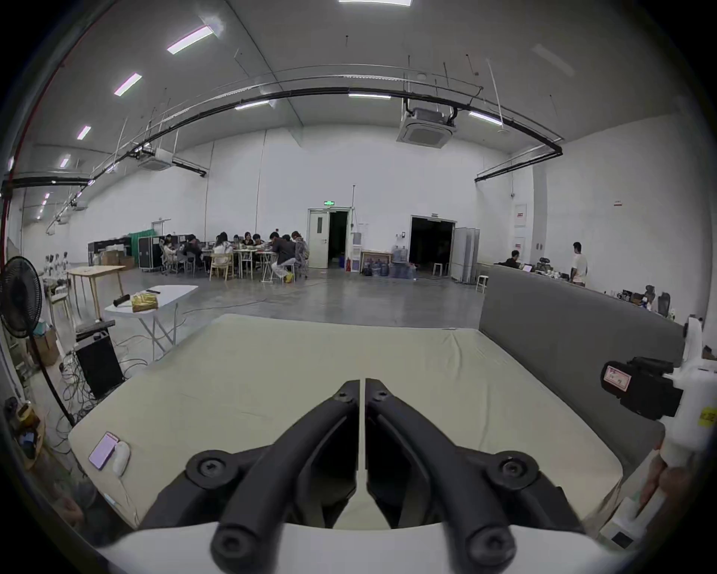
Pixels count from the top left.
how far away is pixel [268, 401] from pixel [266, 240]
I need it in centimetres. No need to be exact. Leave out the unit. 734
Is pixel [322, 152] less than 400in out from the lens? yes
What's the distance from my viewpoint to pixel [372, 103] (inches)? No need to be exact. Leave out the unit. 189
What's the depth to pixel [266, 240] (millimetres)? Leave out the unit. 7043
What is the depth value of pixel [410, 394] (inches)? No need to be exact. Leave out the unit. 31
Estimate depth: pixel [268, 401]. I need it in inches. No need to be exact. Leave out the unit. 27
